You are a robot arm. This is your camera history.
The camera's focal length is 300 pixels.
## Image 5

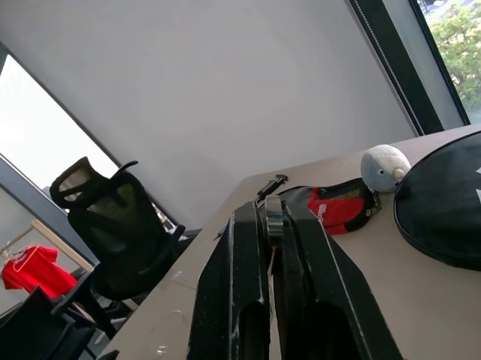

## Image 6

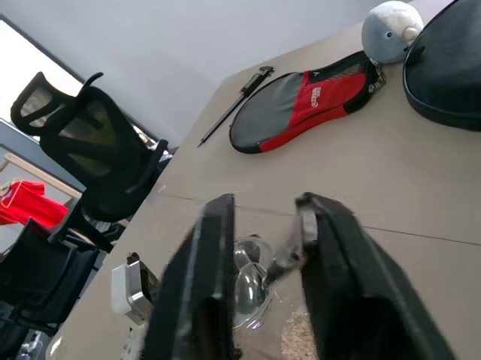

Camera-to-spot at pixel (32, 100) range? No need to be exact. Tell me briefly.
I'd say 40 inches.
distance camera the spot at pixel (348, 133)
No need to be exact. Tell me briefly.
That's 15 inches.
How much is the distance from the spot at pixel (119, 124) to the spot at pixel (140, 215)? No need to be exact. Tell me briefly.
Estimated: 19 inches.
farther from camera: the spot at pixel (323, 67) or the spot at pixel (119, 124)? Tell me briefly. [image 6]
The spot at pixel (119, 124) is farther.
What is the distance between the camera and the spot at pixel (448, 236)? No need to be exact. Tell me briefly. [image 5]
Depth: 13 inches.
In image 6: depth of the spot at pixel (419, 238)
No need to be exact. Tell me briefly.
The depth is 10 inches.
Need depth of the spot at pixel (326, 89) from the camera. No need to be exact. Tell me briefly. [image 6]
I'd say 17 inches.
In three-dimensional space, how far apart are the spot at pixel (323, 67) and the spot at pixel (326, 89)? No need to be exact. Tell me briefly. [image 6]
Around 4 inches, point to point.
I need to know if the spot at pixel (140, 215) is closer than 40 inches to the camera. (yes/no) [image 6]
Yes
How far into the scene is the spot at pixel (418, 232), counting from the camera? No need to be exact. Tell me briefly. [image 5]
I'd estimate 14 inches.
